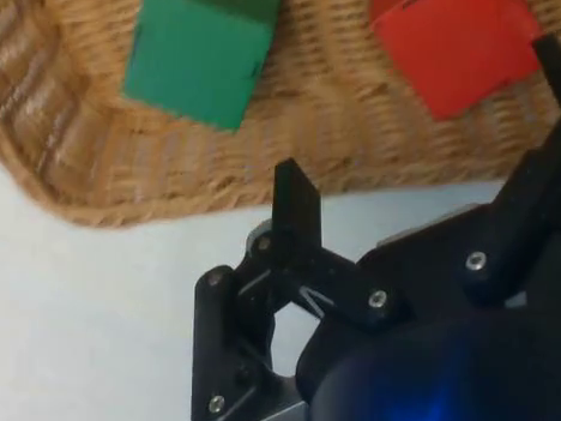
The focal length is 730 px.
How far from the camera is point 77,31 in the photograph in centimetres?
33.8

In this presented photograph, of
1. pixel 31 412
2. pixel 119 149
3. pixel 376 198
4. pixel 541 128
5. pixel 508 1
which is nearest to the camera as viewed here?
pixel 508 1

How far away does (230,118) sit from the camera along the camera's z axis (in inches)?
11.54

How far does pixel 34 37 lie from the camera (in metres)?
0.329

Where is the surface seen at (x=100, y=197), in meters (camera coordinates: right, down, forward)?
(-0.085, -0.006, 0.346)

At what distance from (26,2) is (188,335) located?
0.229 meters

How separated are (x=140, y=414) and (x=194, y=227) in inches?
7.14

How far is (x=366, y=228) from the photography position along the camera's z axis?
1.314 feet

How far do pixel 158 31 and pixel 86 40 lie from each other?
0.080m

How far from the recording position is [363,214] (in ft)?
1.297

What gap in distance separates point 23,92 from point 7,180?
10.1cm

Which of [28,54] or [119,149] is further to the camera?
[119,149]

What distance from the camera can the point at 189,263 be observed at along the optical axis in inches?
17.01

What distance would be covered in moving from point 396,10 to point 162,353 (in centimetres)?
29.9

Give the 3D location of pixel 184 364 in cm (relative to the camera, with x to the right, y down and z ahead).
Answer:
(-6.4, 10.2, 48.5)

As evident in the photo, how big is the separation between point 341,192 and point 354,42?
2.68 inches

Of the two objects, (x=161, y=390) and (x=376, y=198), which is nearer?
(x=376, y=198)

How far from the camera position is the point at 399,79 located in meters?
0.328

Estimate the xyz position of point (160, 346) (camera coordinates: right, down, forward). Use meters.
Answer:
(-0.078, 0.088, 0.478)

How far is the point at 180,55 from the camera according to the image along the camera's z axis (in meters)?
0.279

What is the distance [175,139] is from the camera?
35.4 cm

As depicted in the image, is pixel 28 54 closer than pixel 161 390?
Yes

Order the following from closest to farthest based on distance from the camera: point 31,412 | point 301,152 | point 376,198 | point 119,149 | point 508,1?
point 508,1
point 301,152
point 119,149
point 376,198
point 31,412
